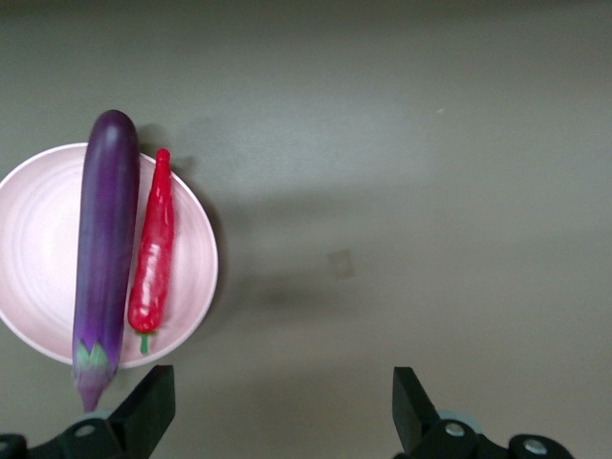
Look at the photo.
Q1. Say the depth of the pink plate seen at (41, 250). Report lengths in m.
A1. 0.332

Q2. Quick one: depth of the eggplant seen at (103, 251) (m)?
A2. 0.290

Q3. Estimate the camera's range to point (464, 240). Report lengths in m.
A3. 0.366

